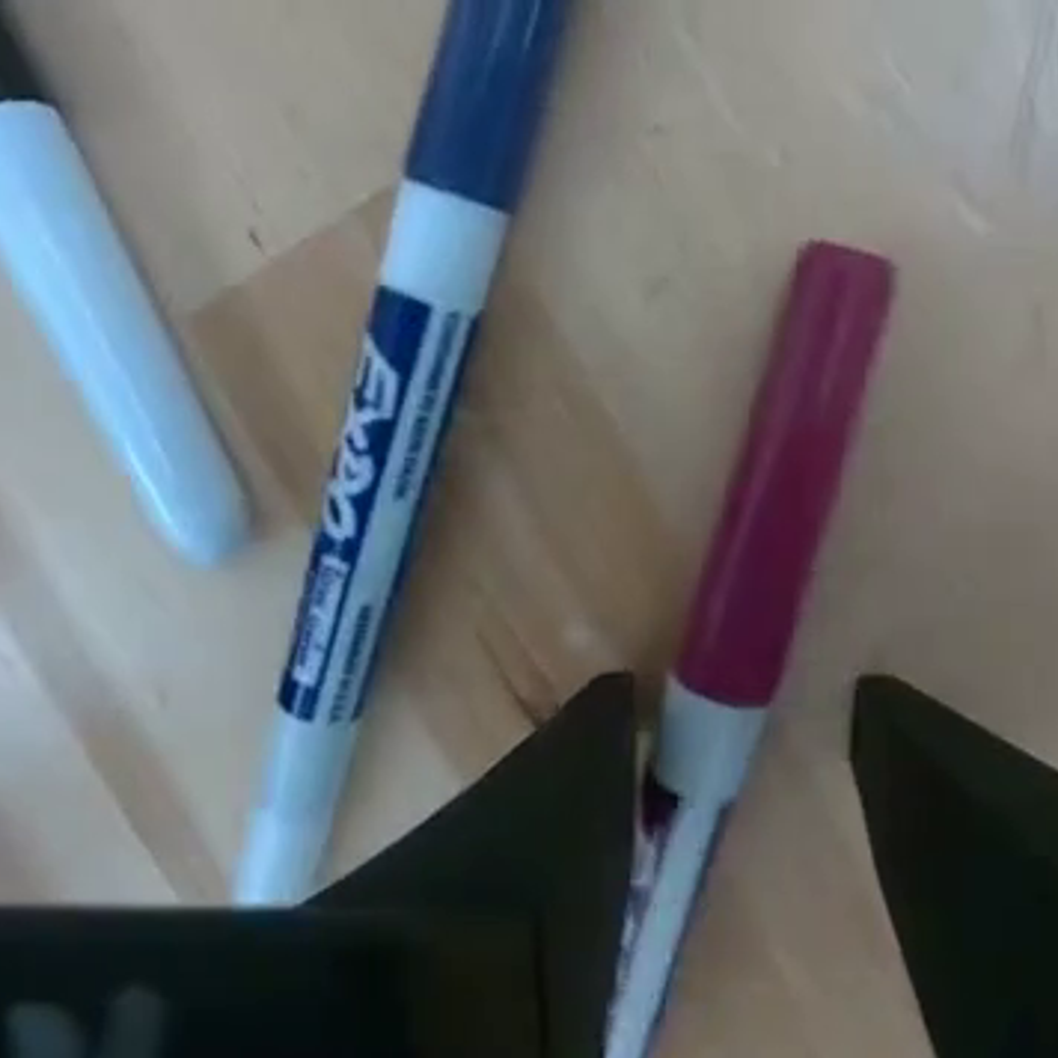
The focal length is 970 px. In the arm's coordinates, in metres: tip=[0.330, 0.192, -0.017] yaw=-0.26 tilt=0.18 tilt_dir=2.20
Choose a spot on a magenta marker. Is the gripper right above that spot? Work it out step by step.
Magenta marker: at (750, 536)
Spot straight below the gripper: (748, 701)
Offset right in the image: about 0.000 m
Offset up in the image: about 0.023 m
Image right, in the arm's axes = (cos(yaw), sin(yaw)) = (cos(-0.26), sin(-0.26)) = (0.966, -0.257)
Image up, in the arm's axes = (-sin(yaw), cos(yaw)) = (0.257, 0.966)
Move = offset right * image right + offset up * image up = 0.000 * (0.966, -0.257) + 0.023 * (0.257, 0.966) = (0.006, 0.022) m
Goal = tip + move = (0.330, 0.192) + (0.006, 0.022) = (0.336, 0.214) m
Length of the move = sqrt(0.006^2 + 0.022^2) = 0.023 m
Lined up (within 0.02 m)? 0.023 >= 0.02, so no
